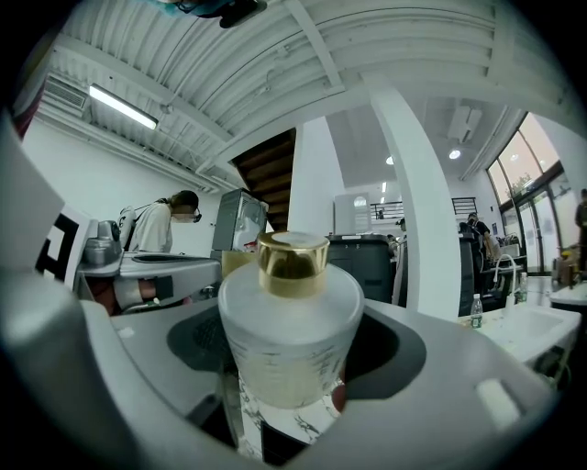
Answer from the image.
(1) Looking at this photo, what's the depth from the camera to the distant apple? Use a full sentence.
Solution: I can't tell, because I don't see any distant apple.
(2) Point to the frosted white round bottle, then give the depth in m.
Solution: 289,317, 0.05 meters
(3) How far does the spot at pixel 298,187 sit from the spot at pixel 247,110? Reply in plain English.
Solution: Straight-line distance, the spot at pixel 247,110 to the spot at pixel 298,187: 1.35 meters.
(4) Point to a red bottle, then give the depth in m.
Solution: The camera can't see the red bottle from here.
